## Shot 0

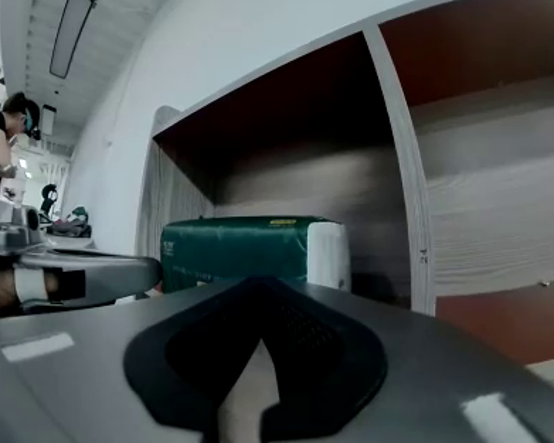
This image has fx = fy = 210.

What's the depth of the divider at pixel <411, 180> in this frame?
About 9.5 centimetres.
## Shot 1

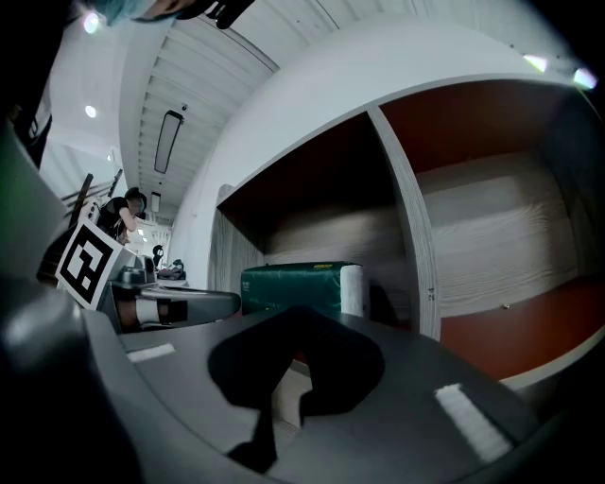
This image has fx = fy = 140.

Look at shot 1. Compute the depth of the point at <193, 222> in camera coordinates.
About 103.9 centimetres.
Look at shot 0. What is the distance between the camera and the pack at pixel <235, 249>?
About 14.5 centimetres.
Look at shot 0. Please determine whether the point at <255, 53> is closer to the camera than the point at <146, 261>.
No.
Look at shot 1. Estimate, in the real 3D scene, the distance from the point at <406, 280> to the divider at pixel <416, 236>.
About 13.8 centimetres.
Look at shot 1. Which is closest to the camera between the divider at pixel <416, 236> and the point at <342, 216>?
The divider at pixel <416, 236>.
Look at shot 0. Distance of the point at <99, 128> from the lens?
About 126.3 centimetres.
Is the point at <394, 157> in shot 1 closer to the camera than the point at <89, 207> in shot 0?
Yes.
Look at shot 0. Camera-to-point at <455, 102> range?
About 17.4 centimetres.
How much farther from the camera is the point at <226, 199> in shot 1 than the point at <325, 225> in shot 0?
11.7 centimetres.
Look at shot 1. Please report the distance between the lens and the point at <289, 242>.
About 30.5 centimetres.
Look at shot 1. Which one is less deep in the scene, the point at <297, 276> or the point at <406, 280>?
The point at <297, 276>.
